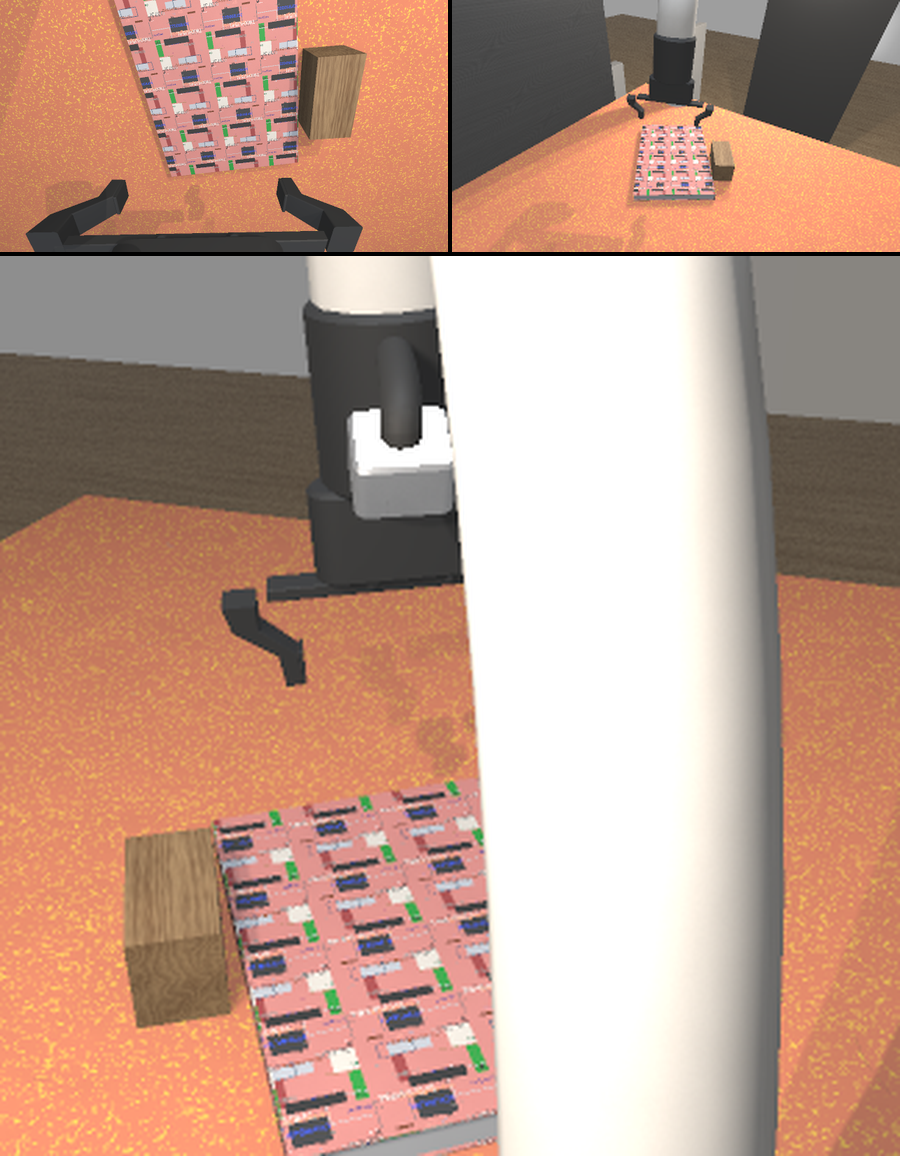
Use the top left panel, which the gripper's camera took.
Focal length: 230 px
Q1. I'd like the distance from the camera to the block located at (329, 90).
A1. ~8.7 inches

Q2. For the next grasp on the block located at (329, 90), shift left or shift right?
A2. Right

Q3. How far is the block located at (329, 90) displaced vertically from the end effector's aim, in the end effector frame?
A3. Up by 1.6 inches

